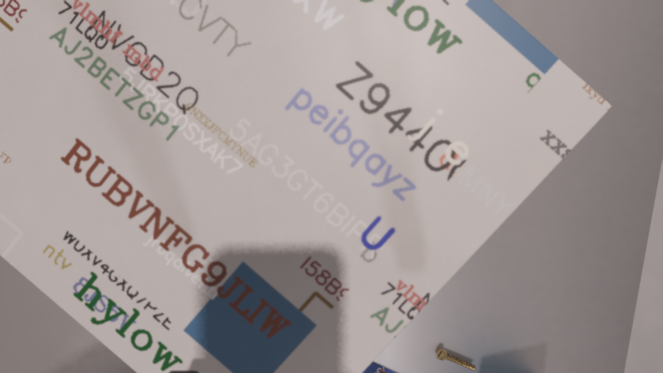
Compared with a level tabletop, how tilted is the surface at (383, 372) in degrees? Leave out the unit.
0

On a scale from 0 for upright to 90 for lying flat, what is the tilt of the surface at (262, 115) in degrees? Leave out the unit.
73

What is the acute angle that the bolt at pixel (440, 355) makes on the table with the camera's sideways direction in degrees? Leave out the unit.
30

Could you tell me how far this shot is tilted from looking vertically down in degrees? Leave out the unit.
18

